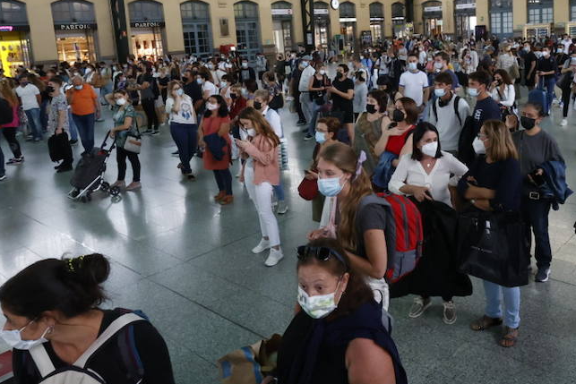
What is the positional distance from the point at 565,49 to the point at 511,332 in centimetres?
1636

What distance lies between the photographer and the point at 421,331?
3.82 meters

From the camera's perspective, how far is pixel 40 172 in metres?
9.75

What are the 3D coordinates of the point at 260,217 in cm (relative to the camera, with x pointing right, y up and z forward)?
(-23, -23, 544)

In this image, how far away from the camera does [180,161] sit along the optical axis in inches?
340

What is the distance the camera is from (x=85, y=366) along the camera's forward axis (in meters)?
1.94

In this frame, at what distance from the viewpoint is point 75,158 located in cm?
1074

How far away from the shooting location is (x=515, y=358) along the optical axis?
3.34 meters

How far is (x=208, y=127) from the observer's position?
682cm

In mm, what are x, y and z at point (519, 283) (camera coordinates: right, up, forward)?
(1528, -594, 3139)

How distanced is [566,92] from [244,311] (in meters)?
9.36

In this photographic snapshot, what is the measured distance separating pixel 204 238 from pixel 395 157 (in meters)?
2.54

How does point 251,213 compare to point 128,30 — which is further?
point 128,30

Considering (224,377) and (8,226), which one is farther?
(8,226)

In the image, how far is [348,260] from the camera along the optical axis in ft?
7.12

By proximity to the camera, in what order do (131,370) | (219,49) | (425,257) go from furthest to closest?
(219,49) > (425,257) > (131,370)

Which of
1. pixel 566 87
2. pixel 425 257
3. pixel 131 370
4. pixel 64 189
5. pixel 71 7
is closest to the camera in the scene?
pixel 131 370

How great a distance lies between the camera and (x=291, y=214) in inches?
253

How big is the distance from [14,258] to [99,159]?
1.90m

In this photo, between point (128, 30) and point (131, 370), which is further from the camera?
point (128, 30)

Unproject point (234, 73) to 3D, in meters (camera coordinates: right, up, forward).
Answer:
(-1.27, 3.06, 12.60)

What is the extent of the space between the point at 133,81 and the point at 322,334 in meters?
13.7

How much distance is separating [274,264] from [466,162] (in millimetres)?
2176
